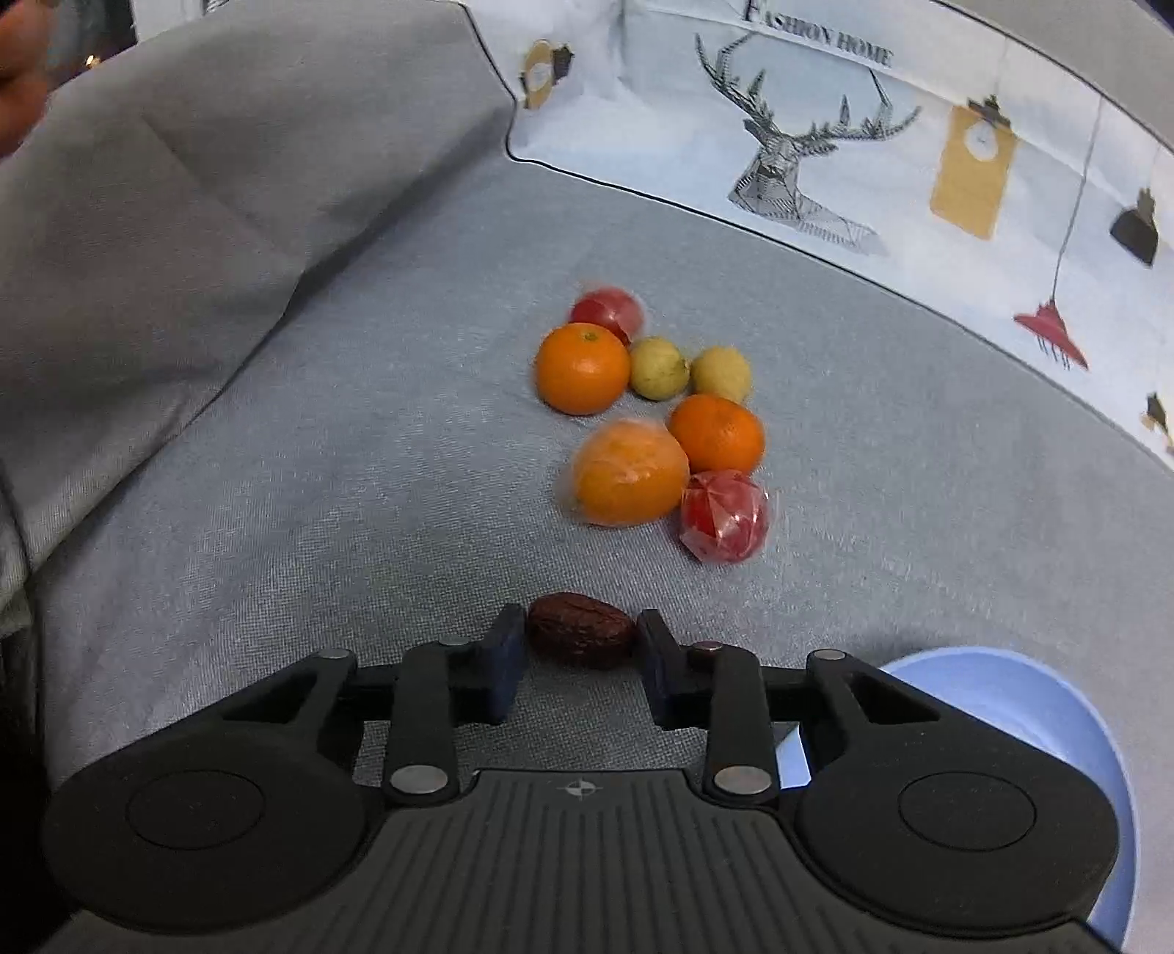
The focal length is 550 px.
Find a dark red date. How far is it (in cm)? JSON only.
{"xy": [582, 641], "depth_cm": 15.7}
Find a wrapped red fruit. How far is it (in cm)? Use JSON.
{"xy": [726, 515], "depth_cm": 17.3}
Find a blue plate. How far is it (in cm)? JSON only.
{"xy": [1028, 704], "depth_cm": 14.0}
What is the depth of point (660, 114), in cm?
38.7
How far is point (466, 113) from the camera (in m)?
0.279
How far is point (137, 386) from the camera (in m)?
0.182
